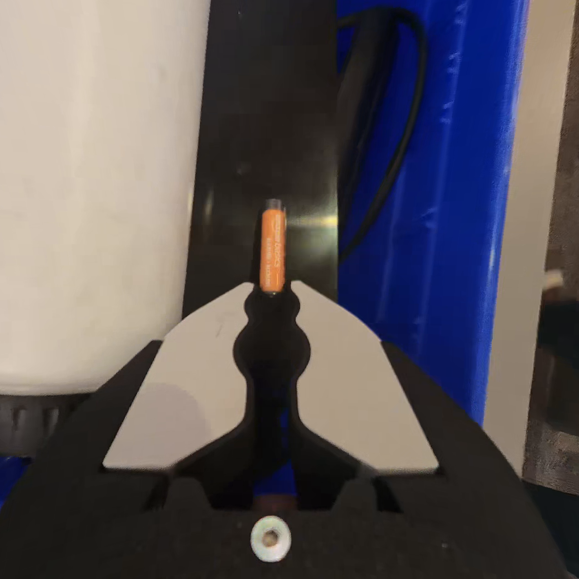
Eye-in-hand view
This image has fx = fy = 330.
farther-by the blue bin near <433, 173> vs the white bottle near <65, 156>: 0.068 metres.
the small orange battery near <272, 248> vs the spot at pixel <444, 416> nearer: The spot at pixel <444, 416>.
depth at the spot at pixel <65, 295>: 0.081 metres.
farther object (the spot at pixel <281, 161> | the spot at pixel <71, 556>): The spot at pixel <281, 161>.
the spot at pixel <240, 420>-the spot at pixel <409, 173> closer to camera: The spot at pixel <240, 420>.
